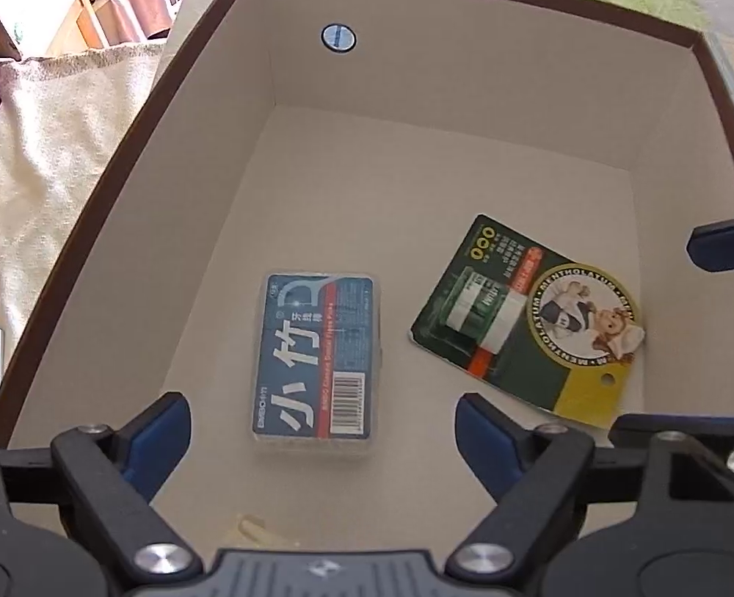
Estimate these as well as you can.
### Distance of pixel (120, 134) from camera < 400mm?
nope

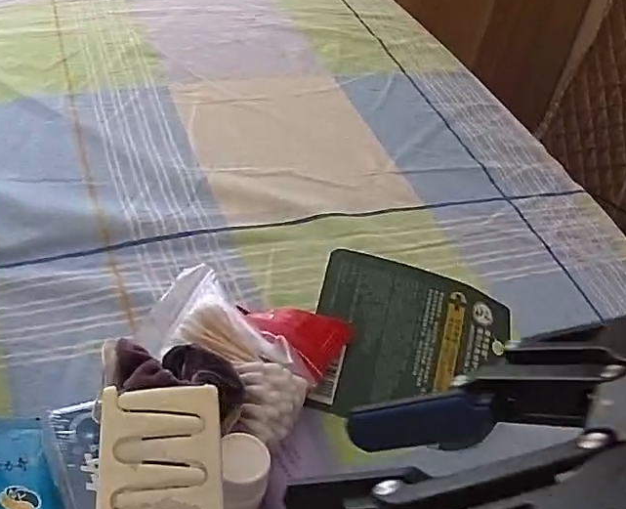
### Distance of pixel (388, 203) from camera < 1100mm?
yep

